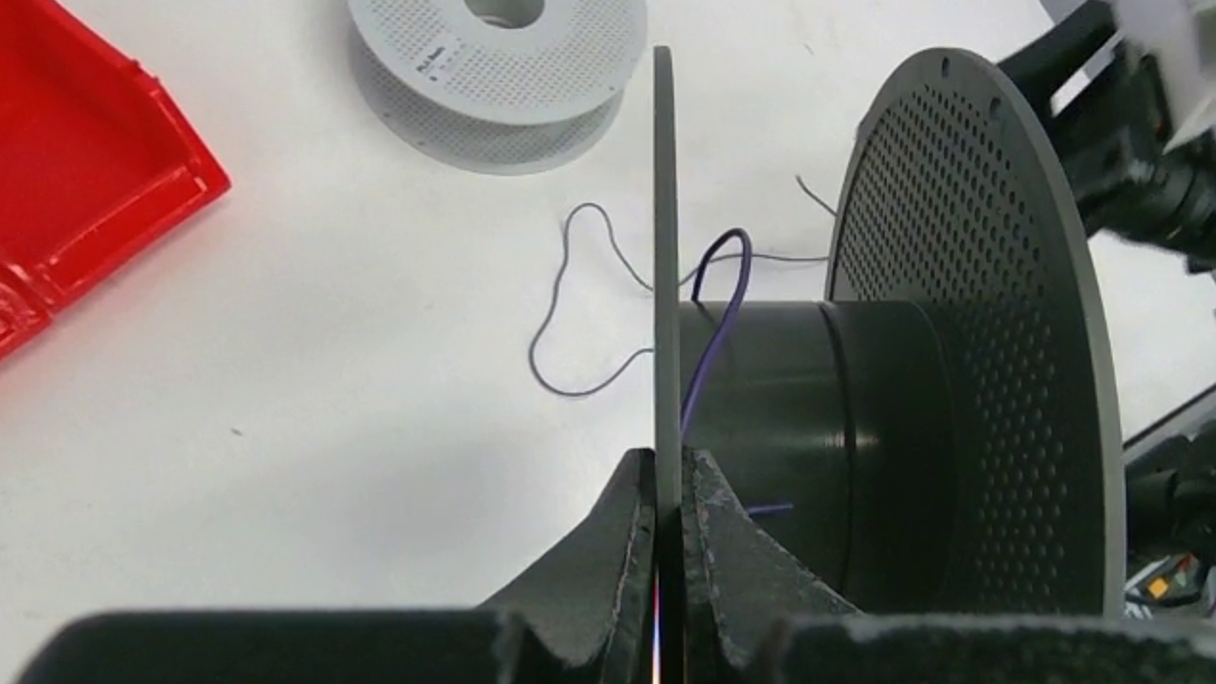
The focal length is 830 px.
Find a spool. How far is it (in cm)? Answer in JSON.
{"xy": [498, 8], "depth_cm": 57.7}
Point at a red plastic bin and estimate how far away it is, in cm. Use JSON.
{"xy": [41, 163], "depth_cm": 48.8}
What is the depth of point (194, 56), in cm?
54.0
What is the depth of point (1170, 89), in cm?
34.5
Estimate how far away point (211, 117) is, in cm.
53.1
